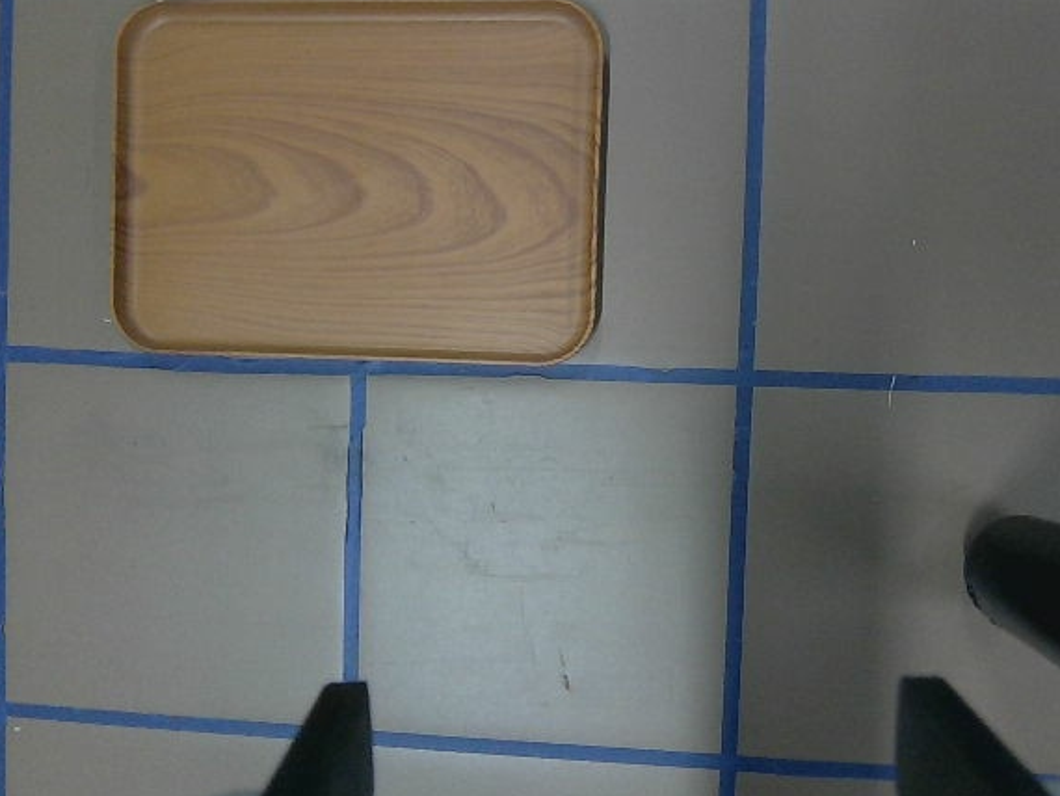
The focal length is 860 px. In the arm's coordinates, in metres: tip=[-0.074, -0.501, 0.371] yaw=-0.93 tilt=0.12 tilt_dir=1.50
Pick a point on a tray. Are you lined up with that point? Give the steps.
Tray: pixel (356, 177)
Going straight down, the gripper lands at: (638, 466)
Offset right in the picture ≈ -0.174 m
Offset up in the picture ≈ 0.182 m
Picture right, in the arm's axes = (cos(yaw), sin(yaw)) = (cos(-0.93), sin(-0.93)) = (0.598, -0.802)
Picture up, in the arm's axes = (-sin(yaw), cos(yaw)) = (0.802, 0.598)
Move = offset right * picture right + offset up * picture up = -0.174 * (0.598, -0.802) + 0.182 * (0.802, 0.598) = (0.042, 0.248) m
New position = tip + move = (-0.074, -0.501) + (0.042, 0.248) = (-0.032, -0.253) m
Length of the move = sqrt(0.042^2 + 0.248^2) = 0.252 m
Lined up (within 0.02 m)? 0.252 >= 0.02, so no
